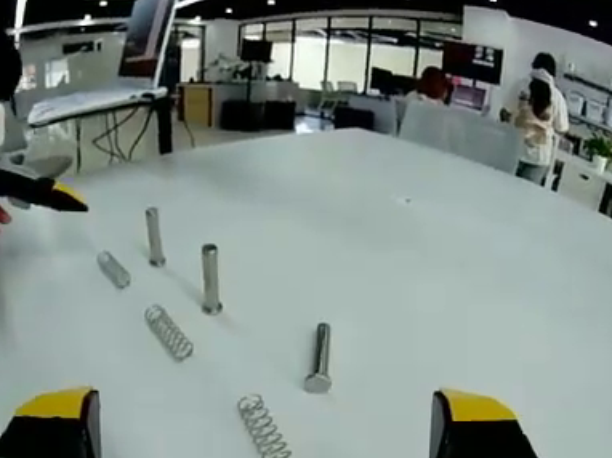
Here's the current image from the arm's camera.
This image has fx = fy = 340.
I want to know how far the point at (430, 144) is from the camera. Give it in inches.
About 46.3 inches.
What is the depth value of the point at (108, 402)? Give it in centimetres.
Depth: 16.7 centimetres.
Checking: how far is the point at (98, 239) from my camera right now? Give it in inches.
About 13.5 inches.
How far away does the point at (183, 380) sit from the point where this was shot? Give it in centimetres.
Looks like 19.7 centimetres.
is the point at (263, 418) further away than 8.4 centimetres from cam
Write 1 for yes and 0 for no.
1
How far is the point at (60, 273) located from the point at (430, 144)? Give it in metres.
Roughly 1.199 metres in a straight line.
